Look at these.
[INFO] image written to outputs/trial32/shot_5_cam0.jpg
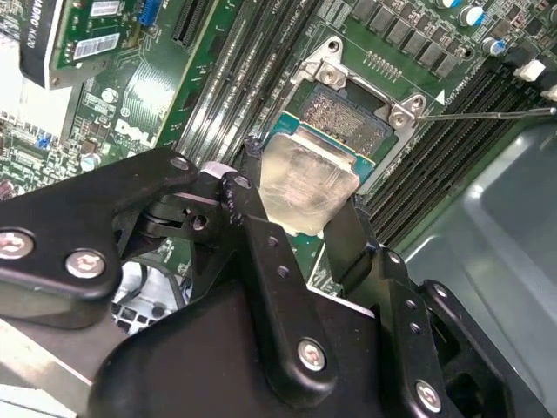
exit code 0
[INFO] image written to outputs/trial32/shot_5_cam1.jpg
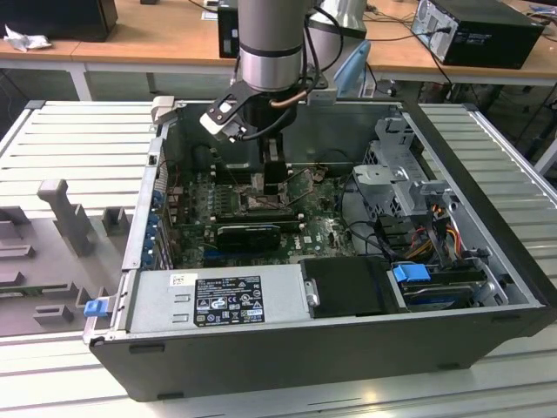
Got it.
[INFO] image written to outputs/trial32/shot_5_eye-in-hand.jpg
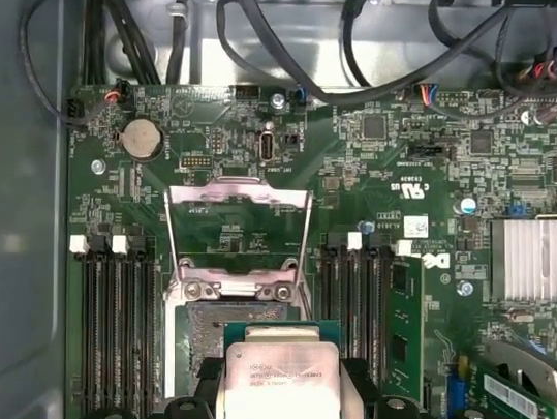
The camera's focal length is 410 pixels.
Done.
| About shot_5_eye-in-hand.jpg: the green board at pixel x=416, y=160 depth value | 22.2 cm |
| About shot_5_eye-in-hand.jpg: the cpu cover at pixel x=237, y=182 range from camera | 21.4 cm |
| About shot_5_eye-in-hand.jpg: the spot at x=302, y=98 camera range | 20.2 cm |
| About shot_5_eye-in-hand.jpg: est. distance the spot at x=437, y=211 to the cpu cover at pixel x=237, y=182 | 10.7 cm |
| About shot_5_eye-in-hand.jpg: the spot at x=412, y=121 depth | 22.3 cm |
